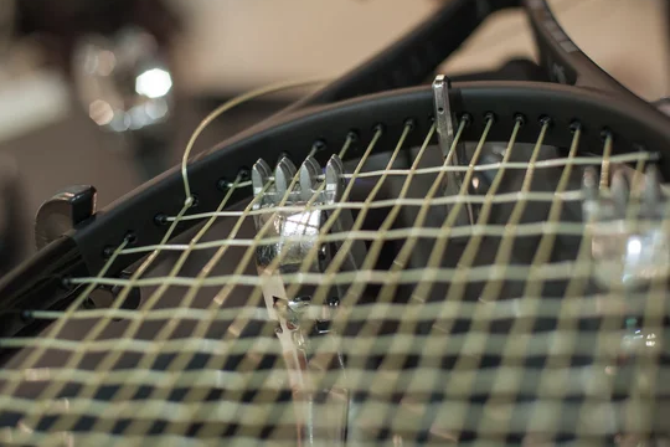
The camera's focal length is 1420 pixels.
For my lab report, what is the width of the shiny metal part seen at 447,147? Reply in plain English. Answer: For the shiny metal part seen at 447,147, the width is 8 millimetres.
Give me the depth of the shiny metal part seen at 447,147. Reply in plain English. Answer: In camera coordinates, the shiny metal part seen at 447,147 has a depth of 524 millimetres.
